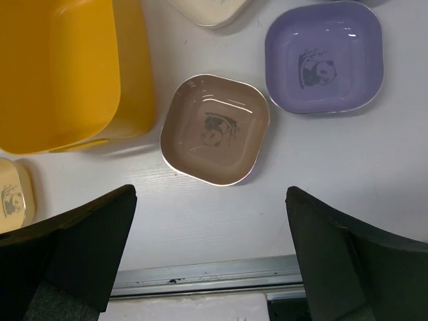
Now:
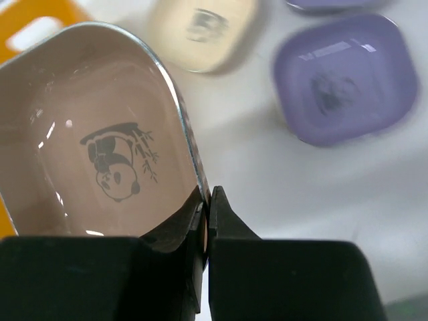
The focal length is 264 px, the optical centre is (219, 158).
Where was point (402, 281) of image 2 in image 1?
hidden
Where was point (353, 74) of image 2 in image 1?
[335, 58]
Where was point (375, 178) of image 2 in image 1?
[330, 150]
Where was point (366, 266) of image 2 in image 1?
on the gripper
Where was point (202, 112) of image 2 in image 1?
[199, 65]
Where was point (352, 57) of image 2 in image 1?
[338, 43]
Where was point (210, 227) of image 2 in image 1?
on the gripper
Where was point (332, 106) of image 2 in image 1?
[310, 82]
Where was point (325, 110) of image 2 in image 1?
[304, 84]
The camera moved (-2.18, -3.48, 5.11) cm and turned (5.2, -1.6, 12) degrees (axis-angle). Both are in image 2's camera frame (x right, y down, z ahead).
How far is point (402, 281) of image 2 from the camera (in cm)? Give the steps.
In image 1: hidden, so can't triangulate
Estimated depth ≈ 28.4 cm
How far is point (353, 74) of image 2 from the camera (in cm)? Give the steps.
In image 1: (335, 58)
Lens distortion: small
Without the rotation = (335, 58) rotated by (-5.2, 1.6, -12) degrees = (319, 62)
Parallax in x = 319 − 353 = -34 px
Pixels from centre = 319 − 219 = 100 px
Depth = (focal length × move right − pixels from centre × move ahead) ÷ parallax = (264 × (-2.18) − 100 × 5.11) ÷ (-34) = (-575.52 − 511) ÷ (-34) = -1086.52 ÷ (-34) = 32.0 cm
